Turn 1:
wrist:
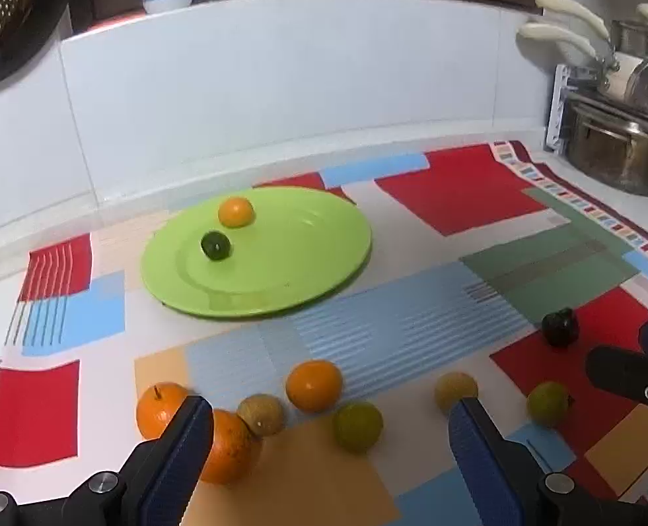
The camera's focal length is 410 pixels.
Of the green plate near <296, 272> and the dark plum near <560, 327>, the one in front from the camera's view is the dark plum.
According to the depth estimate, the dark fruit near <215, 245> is 0.366 m from the camera.
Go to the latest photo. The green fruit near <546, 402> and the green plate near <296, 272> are 0.229 m apart.
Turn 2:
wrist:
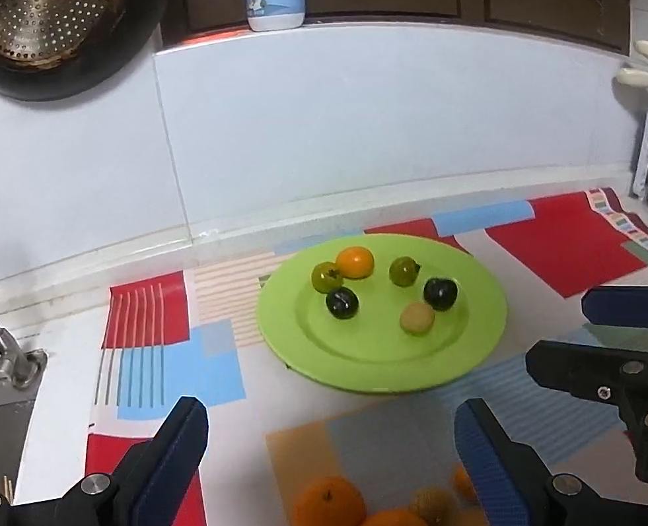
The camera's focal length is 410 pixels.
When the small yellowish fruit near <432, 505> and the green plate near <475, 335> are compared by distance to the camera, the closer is the small yellowish fruit.
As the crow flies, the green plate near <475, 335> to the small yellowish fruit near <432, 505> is 0.157 m.
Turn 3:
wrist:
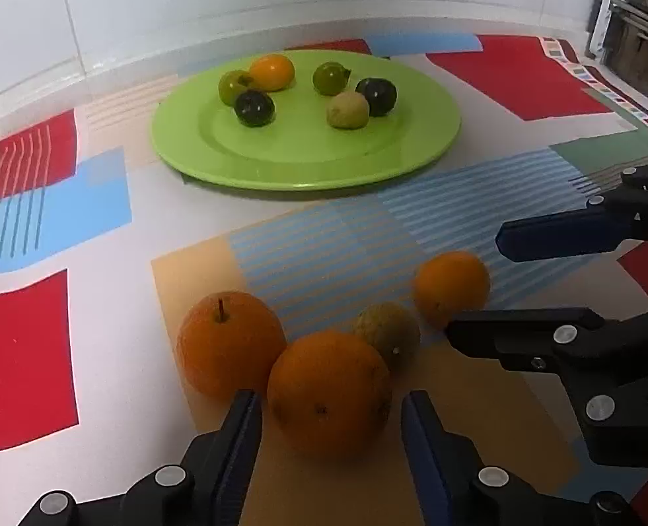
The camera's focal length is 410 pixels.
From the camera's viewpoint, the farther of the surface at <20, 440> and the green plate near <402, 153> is the green plate near <402, 153>.
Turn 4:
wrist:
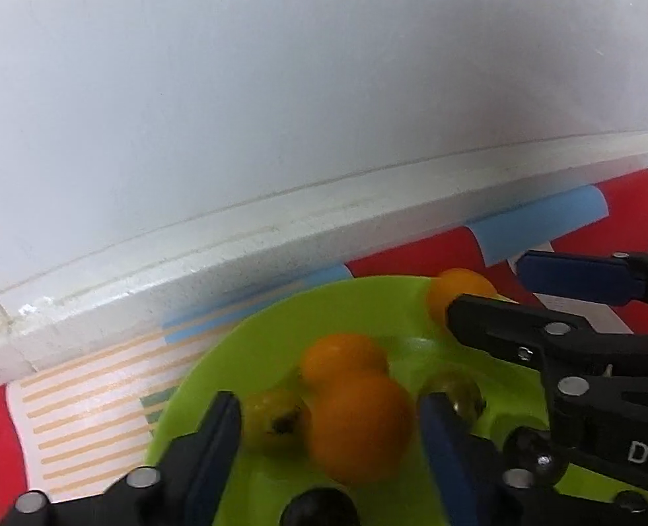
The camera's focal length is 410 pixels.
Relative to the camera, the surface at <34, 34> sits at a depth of 0.105 m.
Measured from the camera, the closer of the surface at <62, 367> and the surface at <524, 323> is the surface at <524, 323>.
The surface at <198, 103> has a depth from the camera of 0.156 m.
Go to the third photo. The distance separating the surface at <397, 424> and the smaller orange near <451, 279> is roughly 0.060 m.
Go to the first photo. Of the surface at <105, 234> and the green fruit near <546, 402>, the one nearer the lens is the green fruit near <546, 402>.
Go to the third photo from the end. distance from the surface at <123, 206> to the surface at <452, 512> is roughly 0.402 m
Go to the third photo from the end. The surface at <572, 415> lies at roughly 0.241 m from the camera.
